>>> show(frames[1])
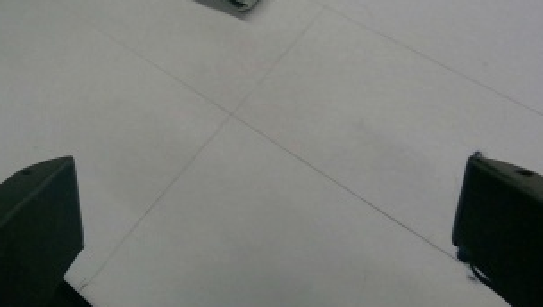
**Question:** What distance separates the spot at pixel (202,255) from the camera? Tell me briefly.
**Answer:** Around 6.6in.

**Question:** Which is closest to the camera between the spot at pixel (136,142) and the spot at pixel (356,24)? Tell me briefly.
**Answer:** The closer one is the spot at pixel (136,142).

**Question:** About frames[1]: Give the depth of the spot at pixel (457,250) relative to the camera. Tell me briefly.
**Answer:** Its depth is about 6.9in.

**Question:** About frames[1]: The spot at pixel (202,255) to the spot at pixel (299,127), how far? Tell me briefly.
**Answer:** That's roughly 3.1in.

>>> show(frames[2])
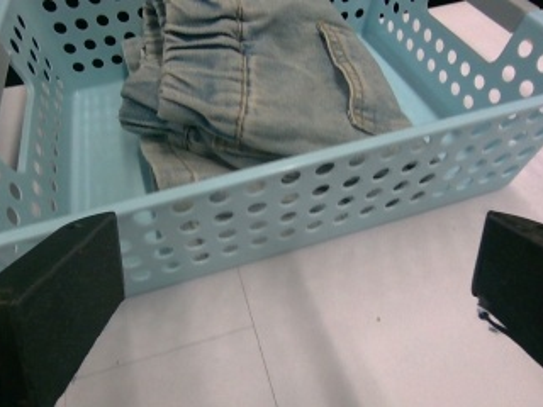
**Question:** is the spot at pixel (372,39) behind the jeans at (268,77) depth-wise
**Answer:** yes

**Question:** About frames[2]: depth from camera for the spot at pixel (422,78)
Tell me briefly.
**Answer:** I'd say 11.3in.

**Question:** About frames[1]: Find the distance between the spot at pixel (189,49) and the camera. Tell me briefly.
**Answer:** Around 8.5in.

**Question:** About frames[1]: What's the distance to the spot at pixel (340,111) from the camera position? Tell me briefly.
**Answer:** I'd estimate 8.0in.

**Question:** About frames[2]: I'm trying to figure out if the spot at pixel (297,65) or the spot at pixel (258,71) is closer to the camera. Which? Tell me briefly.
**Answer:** Closer: the spot at pixel (258,71)

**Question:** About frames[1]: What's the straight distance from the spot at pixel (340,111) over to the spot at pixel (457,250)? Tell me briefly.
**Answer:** 3.2in

